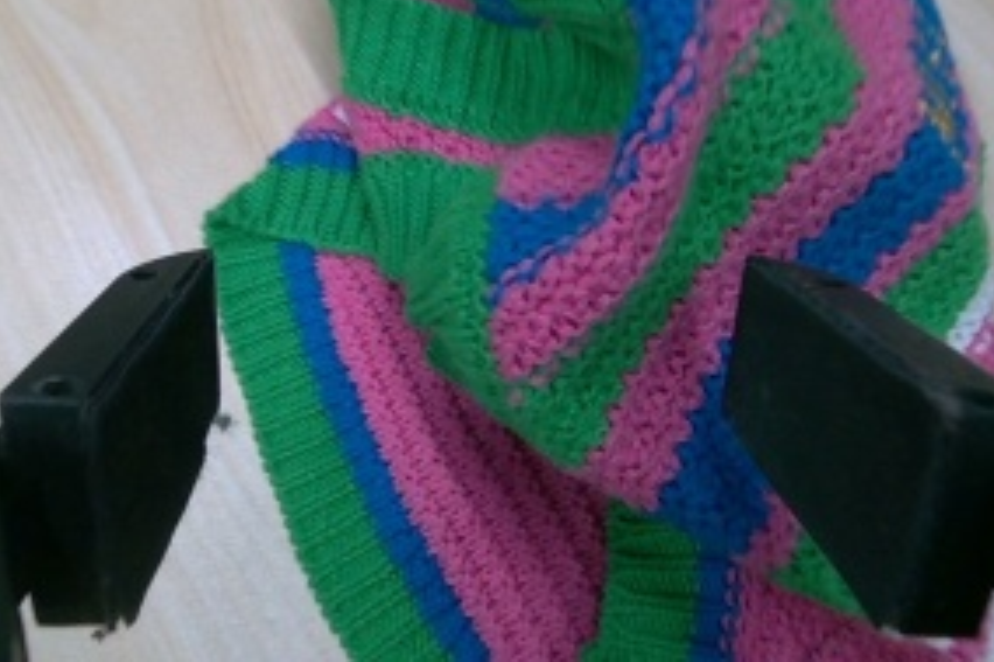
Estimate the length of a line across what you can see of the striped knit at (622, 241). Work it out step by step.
Real span ≈ 14.5 cm
Opposite edges: (208, 241), (988, 241)
Apparent span = 988 − 208 = 780 px
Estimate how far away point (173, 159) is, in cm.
17.9
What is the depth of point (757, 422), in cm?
8.7
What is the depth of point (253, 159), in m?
0.175
